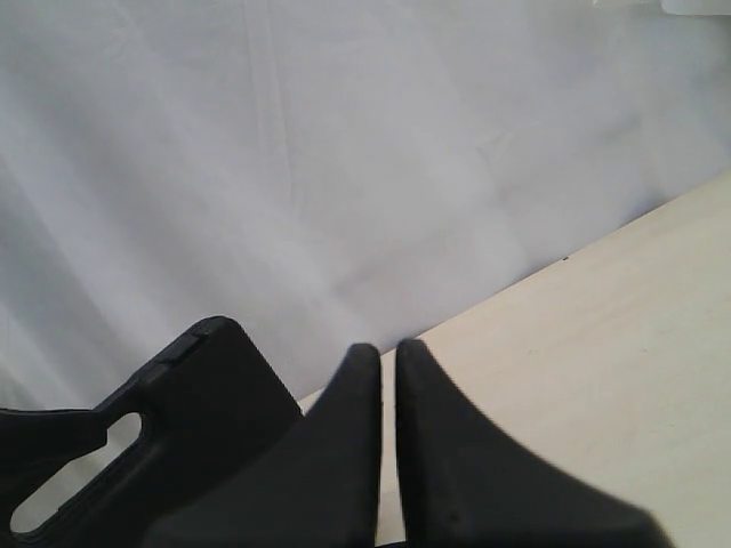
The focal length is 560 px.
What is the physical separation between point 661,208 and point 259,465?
2.440 feet

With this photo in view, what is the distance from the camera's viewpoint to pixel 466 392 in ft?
1.89

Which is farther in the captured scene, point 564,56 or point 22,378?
point 22,378

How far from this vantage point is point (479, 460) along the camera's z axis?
70mm

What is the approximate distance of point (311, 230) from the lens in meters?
0.72

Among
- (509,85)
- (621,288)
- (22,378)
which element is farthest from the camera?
(22,378)

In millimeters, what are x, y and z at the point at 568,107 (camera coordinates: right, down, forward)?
(241, -170, 672)

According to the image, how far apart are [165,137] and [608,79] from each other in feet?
1.73

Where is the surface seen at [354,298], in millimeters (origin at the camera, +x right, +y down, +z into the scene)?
(-13, 63, 746)

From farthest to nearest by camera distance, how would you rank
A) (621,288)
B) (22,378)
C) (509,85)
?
(22,378)
(509,85)
(621,288)

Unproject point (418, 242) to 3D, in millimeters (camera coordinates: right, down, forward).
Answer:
(69, -11, 723)

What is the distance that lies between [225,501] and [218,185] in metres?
0.67

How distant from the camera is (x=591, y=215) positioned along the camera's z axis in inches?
28.10

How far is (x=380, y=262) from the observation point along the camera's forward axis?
73.1cm

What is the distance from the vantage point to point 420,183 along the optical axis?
0.70 metres

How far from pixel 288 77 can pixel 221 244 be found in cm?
22.6

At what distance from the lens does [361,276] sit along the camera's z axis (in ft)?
2.42

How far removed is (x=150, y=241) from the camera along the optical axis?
0.72 m

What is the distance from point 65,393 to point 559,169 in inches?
28.44

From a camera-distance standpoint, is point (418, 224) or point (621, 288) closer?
point (621, 288)

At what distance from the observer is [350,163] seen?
0.69 m

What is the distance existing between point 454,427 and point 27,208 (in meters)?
0.76

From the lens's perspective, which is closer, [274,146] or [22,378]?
[274,146]
